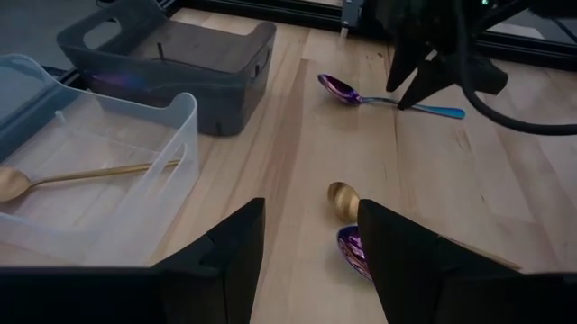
Please report the distance between the lens and the gold spoon at (81, 175). [cm] -> Roughly 26.6 cm.
Please report the distance between the lens and point (309, 37). [cm] -> Roughly 51.0 cm.
Please report the distance between the lens and point (49, 187). [cm] -> Roughly 26.1 cm.
Please report the distance between the lens and point (199, 193). [cm] -> Roughly 27.4 cm.
Please report the distance between the lens and point (323, 174). [cm] -> Roughly 30.4 cm.
Please report the distance between the lens and point (56, 220). [cm] -> Roughly 24.1 cm.
